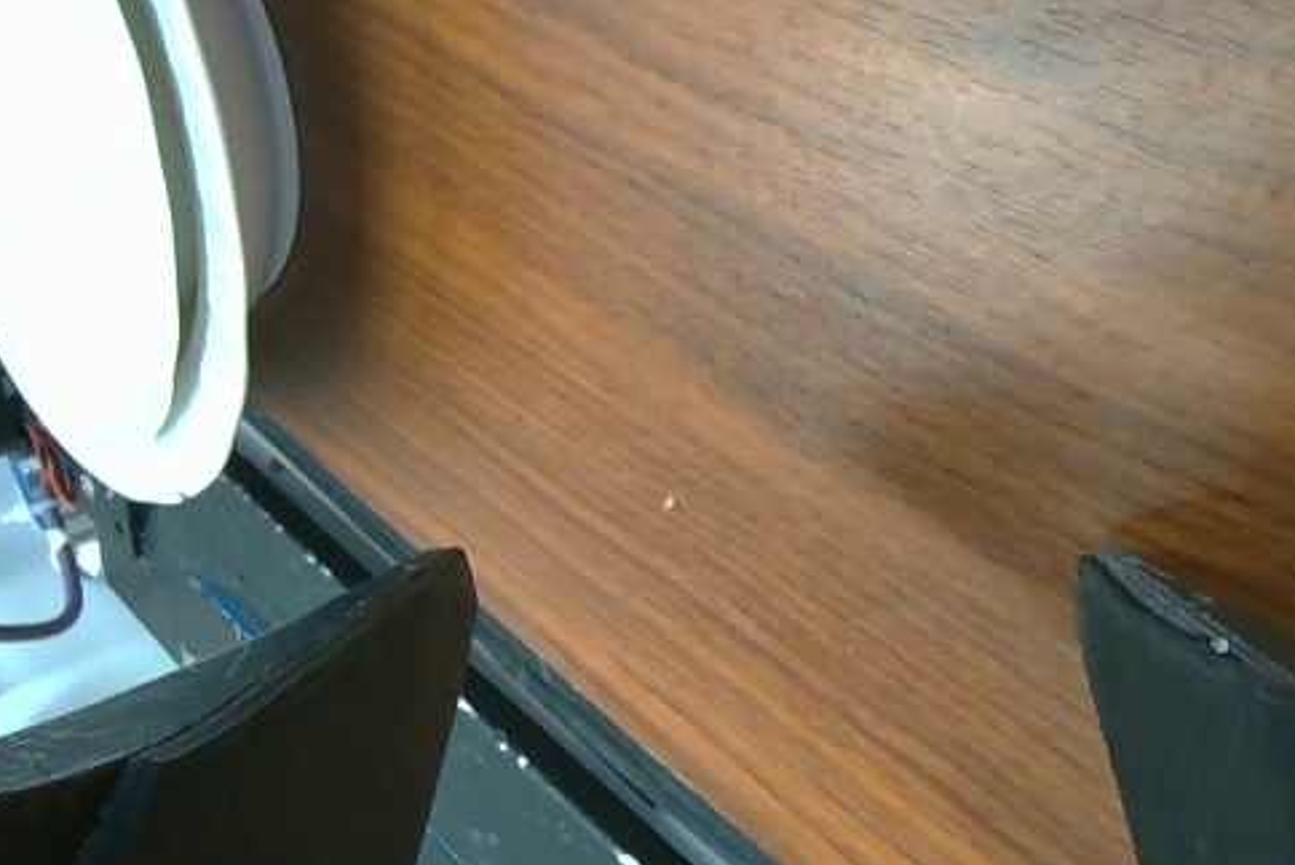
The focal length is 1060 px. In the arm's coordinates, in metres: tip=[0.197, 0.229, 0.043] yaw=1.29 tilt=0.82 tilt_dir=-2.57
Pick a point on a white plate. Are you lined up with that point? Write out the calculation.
White plate: pixel (28, 132)
Spot straight below the gripper: (901, 491)
Error right in the picture ≈ -0.246 m
Error up in the picture ≈ 0.048 m
Picture right, in the arm's axes = (cos(yaw), sin(yaw)) = (cos(1.29), sin(1.29)) = (0.277, 0.961)
Picture up, in the arm's axes = (-sin(yaw), cos(yaw)) = (-0.961, 0.277)
Move = error right * picture right + error up * picture up = -0.246 * (0.277, 0.961) + 0.048 * (-0.961, 0.277) = (-0.114, -0.223) m
New position = tip + move = (0.197, 0.229) + (-0.114, -0.223) = (0.083, 0.006) m
Distance to move = sqrt((-0.114)^2 + (-0.223)^2) = 0.250 m
Lined up (within 0.02 m)? 0.250 >= 0.02, so no
